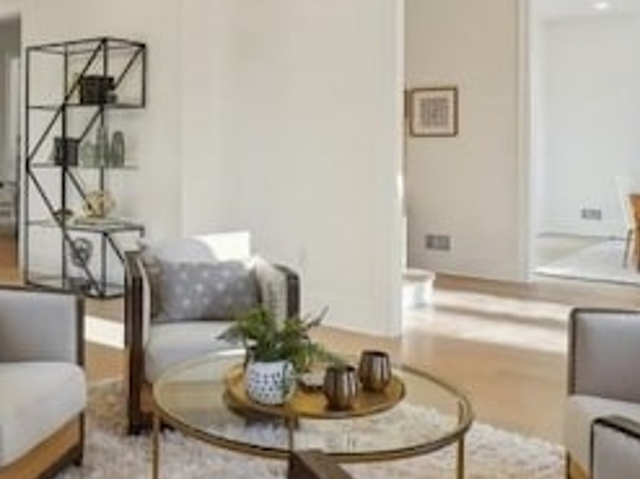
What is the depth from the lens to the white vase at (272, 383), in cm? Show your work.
Edges: (242, 383), (295, 383)
Actual size across the line of sight ≈ 15.5 cm
Size in the image = 295 - 242 = 53 px
Focal length ≈ 770 px
Distance from the camera = focal length × actual size / size in the image = 770 × 15.5 / 53 = 225.2 cm
